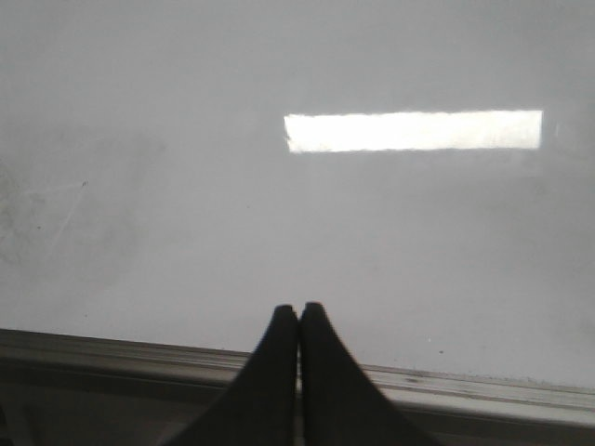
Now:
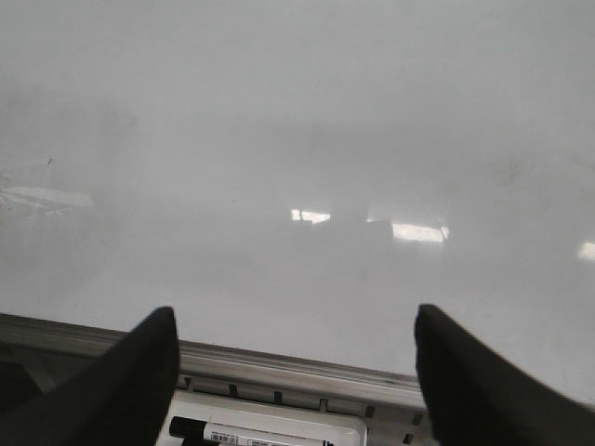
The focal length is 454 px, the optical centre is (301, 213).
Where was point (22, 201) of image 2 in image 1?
[53, 219]
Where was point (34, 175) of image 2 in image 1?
[68, 196]
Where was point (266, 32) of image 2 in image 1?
[279, 75]
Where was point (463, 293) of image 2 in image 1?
[475, 280]
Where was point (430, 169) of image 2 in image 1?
[428, 169]
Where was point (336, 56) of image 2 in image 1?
[337, 87]
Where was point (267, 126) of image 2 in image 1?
[279, 143]
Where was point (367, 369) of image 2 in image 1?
[385, 368]
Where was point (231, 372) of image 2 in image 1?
hidden
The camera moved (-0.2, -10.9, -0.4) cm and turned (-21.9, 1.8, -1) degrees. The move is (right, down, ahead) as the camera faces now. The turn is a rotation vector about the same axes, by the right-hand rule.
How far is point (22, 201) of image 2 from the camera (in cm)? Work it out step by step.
Same point in image 1: (53, 219)
Lens distortion: small
Without the rotation = (53, 219) rotated by (21.9, -1.8, 1) degrees = (16, 31)
Disparity in y = 31 - 201 = -170 px
Pixels from centre = 31 - 213 = -182 px
Depth = (focal length × move down - pixels from centre × move ahead) / disparity = (454 × (-10.9) - (-182) × (-0.4)) / (-170) = (-4948.6 - 72.8) / (-170) = -5021.4 / (-170) = 29.5 cm
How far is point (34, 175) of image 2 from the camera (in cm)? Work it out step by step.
Same point in image 1: (68, 196)
Lens distortion: small
Without the rotation = (68, 196) rotated by (21.9, -1.8, 1) degrees = (28, 3)
Disparity in y = 3 - 175 = -172 px
Pixels from centre = 3 - 213 = -210 px
Depth = (focal length × move down - pixels from centre × move ahead) / disparity = (454 × (-10.9) - (-210) × (-0.4)) / (-172) = (-4948.6 - 84) / (-172) = -5032.6 / (-172) = 29.3 cm
